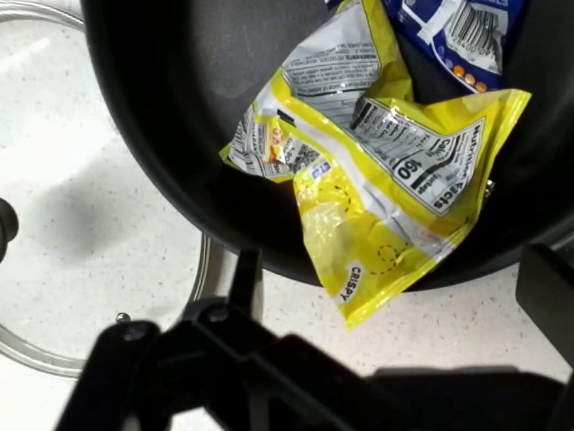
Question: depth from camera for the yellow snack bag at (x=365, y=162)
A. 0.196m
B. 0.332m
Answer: A. 0.196m

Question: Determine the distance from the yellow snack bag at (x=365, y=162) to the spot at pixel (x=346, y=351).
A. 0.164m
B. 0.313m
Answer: A. 0.164m

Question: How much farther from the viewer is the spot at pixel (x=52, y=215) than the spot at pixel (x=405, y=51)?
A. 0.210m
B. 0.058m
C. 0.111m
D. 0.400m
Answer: C. 0.111m

